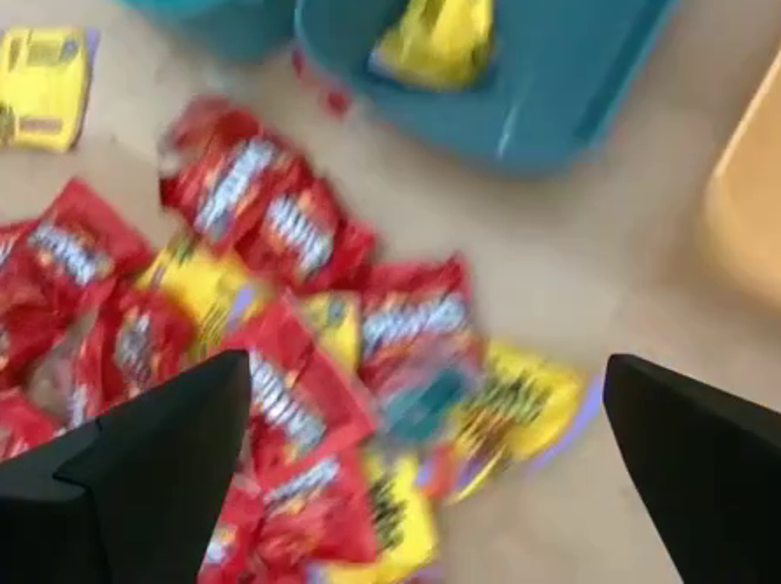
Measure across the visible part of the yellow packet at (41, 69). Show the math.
True size ≈ 7.9 cm
Edges: (29, 146), (48, 28)
Size in pixels = √((48 - 29)² + (146 - 28)²) = 120 px
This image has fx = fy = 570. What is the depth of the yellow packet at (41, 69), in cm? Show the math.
Depth = focal length · true size / size in pixels = 570 · 7.9 / 120 = 37.5 cm
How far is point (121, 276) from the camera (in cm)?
32.8
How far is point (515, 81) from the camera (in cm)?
29.8
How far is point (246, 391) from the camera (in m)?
0.104
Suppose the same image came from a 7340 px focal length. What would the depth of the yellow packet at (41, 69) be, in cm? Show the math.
Depth = focal length · true size / size in pixels = 7340 · 7.9 / 120 = 483.2 cm
